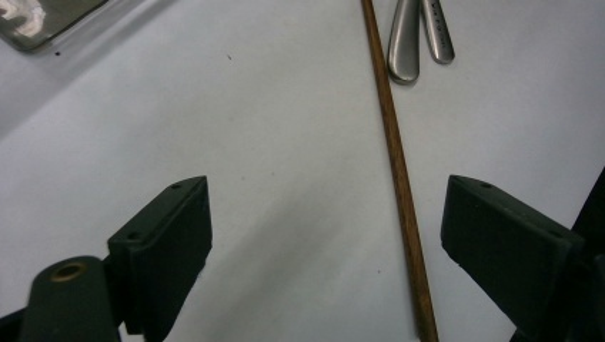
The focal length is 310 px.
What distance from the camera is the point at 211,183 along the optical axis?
0.148 m

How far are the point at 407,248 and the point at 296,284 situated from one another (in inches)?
2.16

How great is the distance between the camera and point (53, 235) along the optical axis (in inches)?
5.34

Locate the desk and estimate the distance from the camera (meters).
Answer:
(273, 128), 0.158 meters

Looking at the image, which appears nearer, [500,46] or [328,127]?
[328,127]

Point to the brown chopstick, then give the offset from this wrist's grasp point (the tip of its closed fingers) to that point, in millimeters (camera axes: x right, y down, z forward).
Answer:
(400,187), offset (39, 0, 39)

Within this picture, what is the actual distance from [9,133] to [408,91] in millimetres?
200

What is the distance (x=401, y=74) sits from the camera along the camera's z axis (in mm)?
167

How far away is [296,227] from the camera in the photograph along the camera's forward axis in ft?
0.479

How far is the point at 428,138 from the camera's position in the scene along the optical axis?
0.164 meters

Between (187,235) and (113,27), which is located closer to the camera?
(187,235)

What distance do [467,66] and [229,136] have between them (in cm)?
14.1

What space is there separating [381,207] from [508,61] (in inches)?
4.74

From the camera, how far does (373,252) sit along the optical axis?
14.6 centimetres

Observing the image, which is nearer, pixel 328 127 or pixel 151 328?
pixel 151 328

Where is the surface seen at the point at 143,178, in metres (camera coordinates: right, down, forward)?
(-0.075, 0.004, 0.146)

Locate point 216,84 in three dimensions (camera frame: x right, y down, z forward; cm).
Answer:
(-4.5, -4.5, 16.2)

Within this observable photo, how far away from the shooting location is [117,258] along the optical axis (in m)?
0.063

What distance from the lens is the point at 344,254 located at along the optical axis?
14.5 cm
